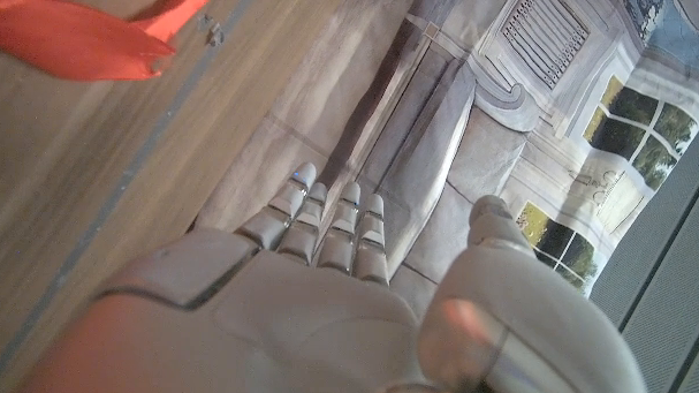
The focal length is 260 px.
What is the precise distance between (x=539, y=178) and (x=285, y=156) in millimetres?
577

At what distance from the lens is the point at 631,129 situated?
58.8 cm

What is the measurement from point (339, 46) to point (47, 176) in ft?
1.568

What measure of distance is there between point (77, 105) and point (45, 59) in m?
0.040

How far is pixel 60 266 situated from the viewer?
0.234 m

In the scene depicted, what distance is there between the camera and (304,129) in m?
0.521

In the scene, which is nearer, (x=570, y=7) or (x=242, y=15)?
(x=242, y=15)

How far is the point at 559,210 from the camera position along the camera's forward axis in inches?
23.31

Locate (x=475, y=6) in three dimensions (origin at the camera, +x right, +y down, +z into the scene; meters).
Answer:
(0.257, -0.358, 0.537)

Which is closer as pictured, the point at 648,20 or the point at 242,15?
the point at 242,15

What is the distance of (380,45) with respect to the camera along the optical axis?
0.532 m

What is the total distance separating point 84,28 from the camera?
13.8 centimetres

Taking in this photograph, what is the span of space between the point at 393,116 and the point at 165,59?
40.1cm

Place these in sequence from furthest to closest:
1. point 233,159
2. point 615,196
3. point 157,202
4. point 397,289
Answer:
point 615,196 → point 397,289 → point 233,159 → point 157,202

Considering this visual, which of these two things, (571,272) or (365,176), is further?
(571,272)

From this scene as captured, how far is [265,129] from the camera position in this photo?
0.512 metres

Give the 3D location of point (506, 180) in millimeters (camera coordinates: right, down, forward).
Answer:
(360, -33, 589)

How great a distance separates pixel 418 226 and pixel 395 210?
5.7 cm

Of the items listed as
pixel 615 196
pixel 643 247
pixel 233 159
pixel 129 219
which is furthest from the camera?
pixel 643 247

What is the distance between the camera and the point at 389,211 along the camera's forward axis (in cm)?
53.2

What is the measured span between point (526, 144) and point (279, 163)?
0.558m

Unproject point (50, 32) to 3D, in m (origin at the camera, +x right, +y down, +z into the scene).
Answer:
(-0.140, -0.071, 0.124)

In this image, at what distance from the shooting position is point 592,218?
0.579 metres
